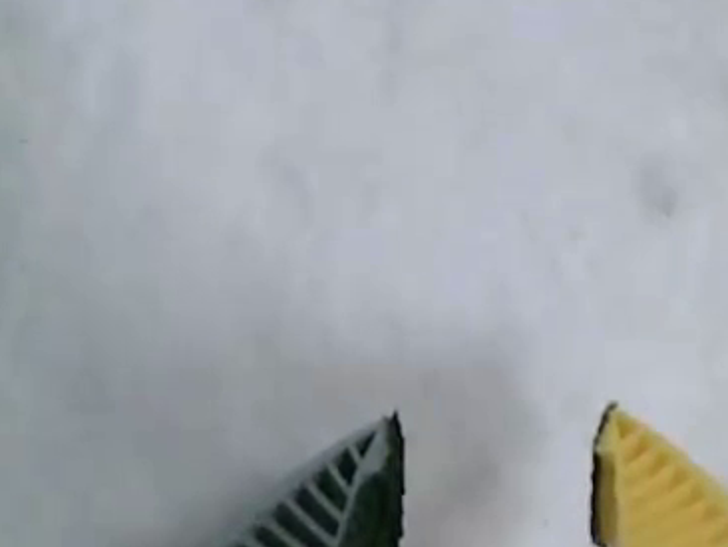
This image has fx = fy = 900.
<question>The spot at (555, 378) — depth? No need to be exact.</question>
<answer>About 149 mm.</answer>
<question>Estimate how far from the lens the spot at (44, 325) is. No need to be exact.</question>
<answer>It's roughly 159 mm from the lens.</answer>
<question>Could you estimate how far the spot at (699, 223) is from the camera? No need to be exact.</question>
<answer>Roughly 152 mm.</answer>
